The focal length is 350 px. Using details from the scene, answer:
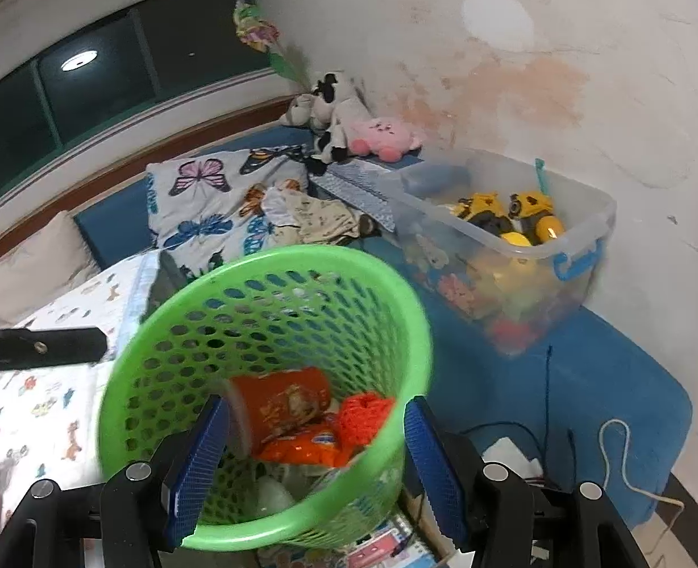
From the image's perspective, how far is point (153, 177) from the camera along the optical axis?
1078mm

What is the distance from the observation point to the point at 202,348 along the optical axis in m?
0.34

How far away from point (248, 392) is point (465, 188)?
2.527 ft

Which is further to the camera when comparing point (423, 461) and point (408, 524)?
point (408, 524)

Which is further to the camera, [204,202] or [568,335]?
[204,202]

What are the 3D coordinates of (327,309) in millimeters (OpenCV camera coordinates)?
(-22, 26, 348)

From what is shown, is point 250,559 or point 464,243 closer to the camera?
point 250,559

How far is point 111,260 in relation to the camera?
1126mm

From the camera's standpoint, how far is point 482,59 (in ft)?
2.13

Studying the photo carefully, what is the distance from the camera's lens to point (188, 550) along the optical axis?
7.91 inches

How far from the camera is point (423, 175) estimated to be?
0.80 meters

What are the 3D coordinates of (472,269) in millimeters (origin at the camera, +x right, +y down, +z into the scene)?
(217, -28, 592)

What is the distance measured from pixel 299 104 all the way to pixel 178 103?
2.921 feet

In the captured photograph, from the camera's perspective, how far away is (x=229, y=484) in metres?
0.33

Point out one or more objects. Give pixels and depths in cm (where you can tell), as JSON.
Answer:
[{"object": "red cup", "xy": [282, 404], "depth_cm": 32.3}, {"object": "green mesh basket", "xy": [419, 338]}, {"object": "orange wrapper", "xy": [308, 449], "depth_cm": 32.1}, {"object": "blue bench", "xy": [598, 384], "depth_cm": 48.8}, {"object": "red net ball", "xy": [365, 415]}]

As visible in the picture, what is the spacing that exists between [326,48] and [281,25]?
52.5 centimetres

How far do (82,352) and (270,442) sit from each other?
23.2 cm

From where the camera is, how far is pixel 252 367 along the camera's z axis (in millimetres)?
387
